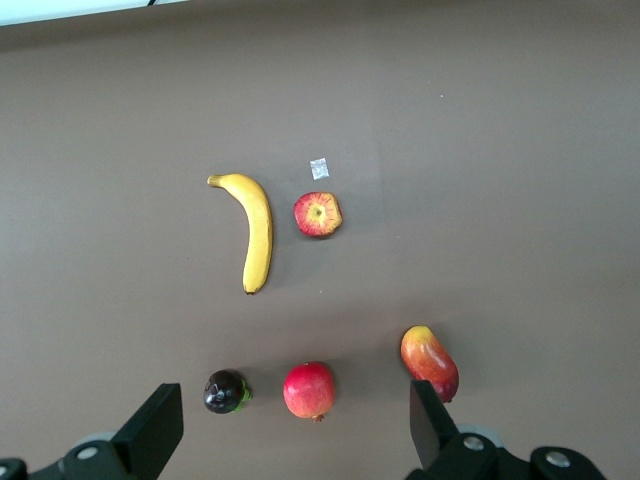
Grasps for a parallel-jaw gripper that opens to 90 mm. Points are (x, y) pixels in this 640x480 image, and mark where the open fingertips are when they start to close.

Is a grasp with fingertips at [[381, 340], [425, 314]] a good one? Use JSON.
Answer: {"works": false, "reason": "slips"}

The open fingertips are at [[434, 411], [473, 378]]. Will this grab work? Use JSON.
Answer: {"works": false, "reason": "slips"}

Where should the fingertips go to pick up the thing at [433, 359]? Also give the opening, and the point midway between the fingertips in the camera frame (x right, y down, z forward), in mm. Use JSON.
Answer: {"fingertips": [[403, 372], [452, 347]], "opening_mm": 82, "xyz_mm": [158, 174, 582]}

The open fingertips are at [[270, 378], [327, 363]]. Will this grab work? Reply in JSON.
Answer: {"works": false, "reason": "slips"}

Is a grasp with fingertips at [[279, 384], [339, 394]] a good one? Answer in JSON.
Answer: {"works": true}

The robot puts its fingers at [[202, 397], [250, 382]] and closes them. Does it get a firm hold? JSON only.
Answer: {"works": true}

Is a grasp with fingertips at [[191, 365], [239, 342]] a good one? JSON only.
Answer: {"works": false, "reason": "misses"}

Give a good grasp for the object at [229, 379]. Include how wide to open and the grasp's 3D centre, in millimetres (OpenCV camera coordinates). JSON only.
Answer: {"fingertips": [[204, 375], [249, 404]], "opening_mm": 81, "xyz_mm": [-146, 221, 587]}

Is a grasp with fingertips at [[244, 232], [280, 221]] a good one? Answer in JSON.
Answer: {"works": true}

